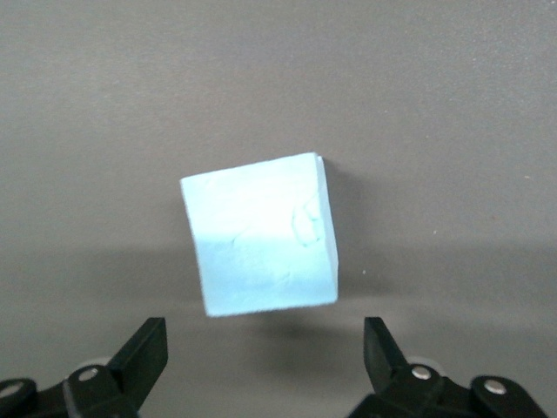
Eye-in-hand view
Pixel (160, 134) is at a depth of 0.198 m.
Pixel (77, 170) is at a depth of 0.207 m.
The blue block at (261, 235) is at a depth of 0.136 m.
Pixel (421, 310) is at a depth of 0.190 m.
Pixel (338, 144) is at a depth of 0.185 m.
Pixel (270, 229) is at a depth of 0.135 m.
